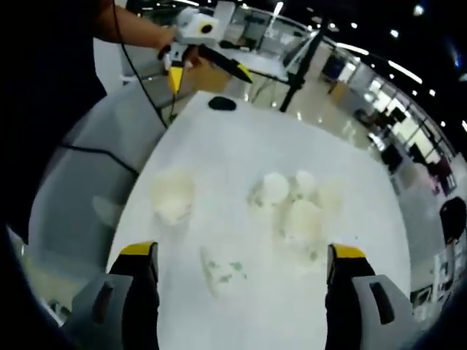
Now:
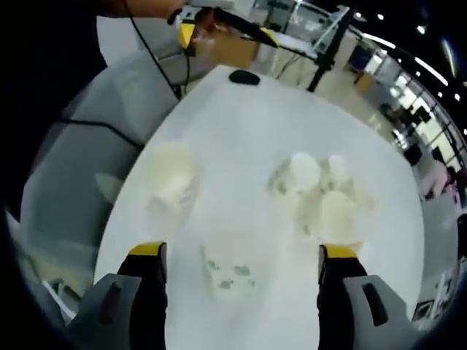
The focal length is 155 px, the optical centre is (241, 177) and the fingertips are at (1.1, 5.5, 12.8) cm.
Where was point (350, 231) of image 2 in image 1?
[319, 231]
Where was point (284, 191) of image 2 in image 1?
[261, 204]
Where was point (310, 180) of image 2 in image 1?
[281, 194]
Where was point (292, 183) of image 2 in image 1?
[266, 197]
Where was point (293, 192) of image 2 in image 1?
[268, 204]
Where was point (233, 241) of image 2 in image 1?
[225, 246]
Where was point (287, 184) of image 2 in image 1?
[263, 199]
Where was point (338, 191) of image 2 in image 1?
[305, 201]
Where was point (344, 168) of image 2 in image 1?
[310, 182]
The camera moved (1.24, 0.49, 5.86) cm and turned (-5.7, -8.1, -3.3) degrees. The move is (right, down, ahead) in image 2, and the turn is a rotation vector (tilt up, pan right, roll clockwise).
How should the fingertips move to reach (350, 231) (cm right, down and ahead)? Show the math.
Match in image 1: (319, 231)
Lens distortion: too large to triangulate
Depth ≈ 16.6 cm
Right of the camera ≈ 15.1 cm
Down from the camera ≈ 7.5 cm
Offset = (right, down, depth) - fingertips = (15.1, 7.5, 16.6) - (1.1, 5.5, 12.8) = (14.0, 2.0, 3.8) cm
If I closed now, would that point be between the fingertips? no
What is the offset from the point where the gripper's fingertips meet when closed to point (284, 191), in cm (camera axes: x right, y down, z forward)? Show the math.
Match in image 1: (261, 204)
Lens distortion: small
Corrected for the turn = (261, 204) rotated by (5.7, 8.1, 3.3) degrees = (282, 191)
Parallax in x = 282 - 284 = -2 px, too small to triangulate
Depth ≈ 21.5 cm
Right of the camera ≈ 6.2 cm
Down from the camera ≈ 2.0 cm
Offset = (right, down, depth) - fingertips = (6.2, 2.0, 21.5) - (1.1, 5.5, 12.8) = (5.1, -3.5, 8.7) cm
If I closed now, would that point be between the fingertips? no
